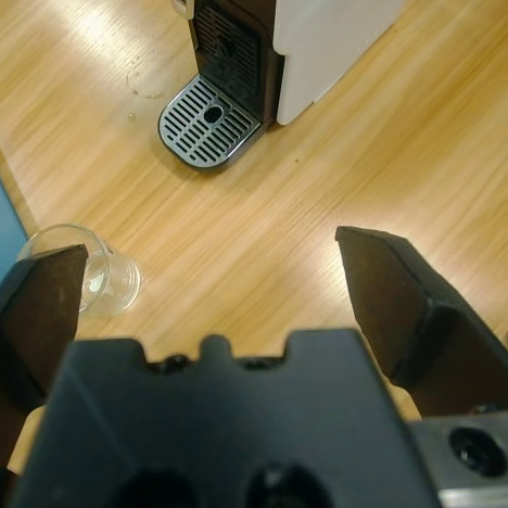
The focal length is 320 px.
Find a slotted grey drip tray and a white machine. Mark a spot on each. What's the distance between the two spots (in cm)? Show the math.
Slotted grey drip tray: pixel (203, 127), depth ~ 30.8 cm
White machine: pixel (274, 47), depth ~ 21.1 cm
Offset across the image ~ 5.0 cm
Depth offset = 30.8 - 21.1 = 9.7 cm
Straight-line distance = sqrt(offset across the image**2 + depth offset**2) = sqrt(5.0**2 + 9.7**2) = 10.9 cm
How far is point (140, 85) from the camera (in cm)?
34.9
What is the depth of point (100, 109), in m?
0.350
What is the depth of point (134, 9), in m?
0.365
